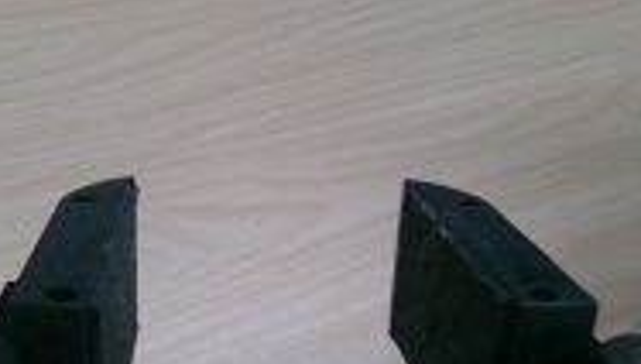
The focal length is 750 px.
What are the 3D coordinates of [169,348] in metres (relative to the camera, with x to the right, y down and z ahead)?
(-0.053, 0.059, 0.255)

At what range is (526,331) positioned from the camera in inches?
3.16

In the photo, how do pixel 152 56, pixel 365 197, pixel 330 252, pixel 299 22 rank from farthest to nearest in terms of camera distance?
pixel 299 22 → pixel 152 56 → pixel 365 197 → pixel 330 252

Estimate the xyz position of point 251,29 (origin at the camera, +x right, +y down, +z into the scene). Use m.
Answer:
(-0.038, -0.080, 0.401)

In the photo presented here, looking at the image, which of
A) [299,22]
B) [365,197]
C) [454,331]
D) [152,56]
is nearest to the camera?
[454,331]

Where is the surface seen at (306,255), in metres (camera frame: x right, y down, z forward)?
(-0.006, 0.030, 0.300)

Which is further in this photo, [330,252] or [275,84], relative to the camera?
[275,84]

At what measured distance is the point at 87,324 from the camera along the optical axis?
76 millimetres

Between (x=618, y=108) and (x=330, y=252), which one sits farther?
(x=618, y=108)

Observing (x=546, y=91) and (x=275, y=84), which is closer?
(x=275, y=84)

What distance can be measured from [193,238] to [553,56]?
0.838ft

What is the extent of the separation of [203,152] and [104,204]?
0.228 metres

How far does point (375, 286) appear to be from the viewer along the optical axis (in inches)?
11.70

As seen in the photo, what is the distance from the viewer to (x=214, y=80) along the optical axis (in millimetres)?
363

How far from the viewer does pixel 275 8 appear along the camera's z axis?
0.419m

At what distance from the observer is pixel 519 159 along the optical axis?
37.5cm

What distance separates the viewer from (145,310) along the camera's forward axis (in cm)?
26.2

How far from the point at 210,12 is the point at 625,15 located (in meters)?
0.265

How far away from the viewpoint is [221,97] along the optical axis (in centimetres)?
35.6

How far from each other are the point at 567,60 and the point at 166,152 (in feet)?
0.811

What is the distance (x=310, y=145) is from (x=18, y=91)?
0.135 m

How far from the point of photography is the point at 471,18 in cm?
45.7

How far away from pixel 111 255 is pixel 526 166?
0.307 meters
